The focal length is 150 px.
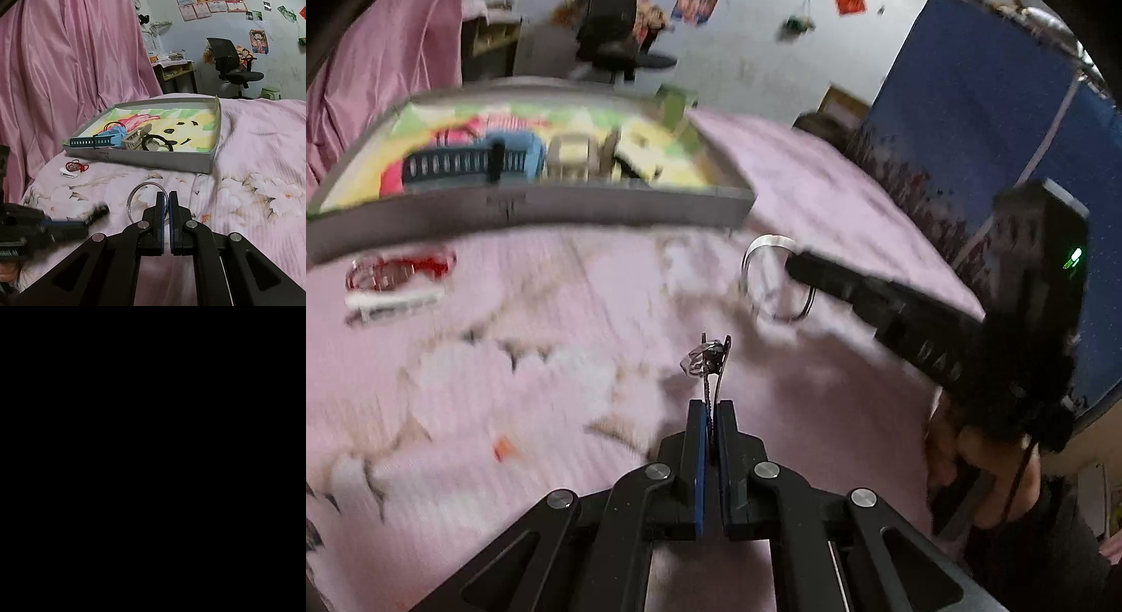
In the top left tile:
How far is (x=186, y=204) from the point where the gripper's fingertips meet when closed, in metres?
0.037

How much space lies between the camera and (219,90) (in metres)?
1.754

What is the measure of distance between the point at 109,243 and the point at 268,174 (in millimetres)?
194

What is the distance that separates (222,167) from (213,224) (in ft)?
0.254

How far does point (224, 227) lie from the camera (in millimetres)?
106

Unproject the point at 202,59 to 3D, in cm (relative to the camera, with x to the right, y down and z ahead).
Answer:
(65.6, -131.0, 161.2)

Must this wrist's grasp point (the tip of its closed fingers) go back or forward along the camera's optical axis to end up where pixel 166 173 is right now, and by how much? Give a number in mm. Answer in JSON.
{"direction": "forward", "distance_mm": 73}

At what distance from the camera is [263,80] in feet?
4.381

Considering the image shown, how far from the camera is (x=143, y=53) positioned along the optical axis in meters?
0.908

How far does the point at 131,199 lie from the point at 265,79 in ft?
7.167

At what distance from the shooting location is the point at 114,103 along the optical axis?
2.853 feet

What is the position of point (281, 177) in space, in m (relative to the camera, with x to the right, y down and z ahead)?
(0.168, 0.031, 0.131)

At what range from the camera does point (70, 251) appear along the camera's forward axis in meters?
0.110

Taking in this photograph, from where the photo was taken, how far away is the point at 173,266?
90mm

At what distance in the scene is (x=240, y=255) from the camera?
0.045 m

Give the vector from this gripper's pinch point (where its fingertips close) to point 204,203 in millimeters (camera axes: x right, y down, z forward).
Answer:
(43, 12, 12)

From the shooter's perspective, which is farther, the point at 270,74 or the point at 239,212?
the point at 270,74

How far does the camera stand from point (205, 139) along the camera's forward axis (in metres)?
0.246

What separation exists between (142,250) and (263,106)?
48.5cm

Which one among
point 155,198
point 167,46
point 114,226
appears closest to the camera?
point 114,226

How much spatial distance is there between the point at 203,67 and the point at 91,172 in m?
2.066

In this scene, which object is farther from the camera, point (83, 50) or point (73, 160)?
point (83, 50)

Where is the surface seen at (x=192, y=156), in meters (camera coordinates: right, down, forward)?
(0.050, 0.004, 0.178)

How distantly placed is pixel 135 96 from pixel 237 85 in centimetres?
149.7

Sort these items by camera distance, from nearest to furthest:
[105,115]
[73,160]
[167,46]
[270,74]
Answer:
[73,160], [105,115], [270,74], [167,46]

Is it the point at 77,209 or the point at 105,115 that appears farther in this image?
the point at 105,115

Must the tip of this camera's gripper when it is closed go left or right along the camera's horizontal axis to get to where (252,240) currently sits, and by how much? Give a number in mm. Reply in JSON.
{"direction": "right", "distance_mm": 75}
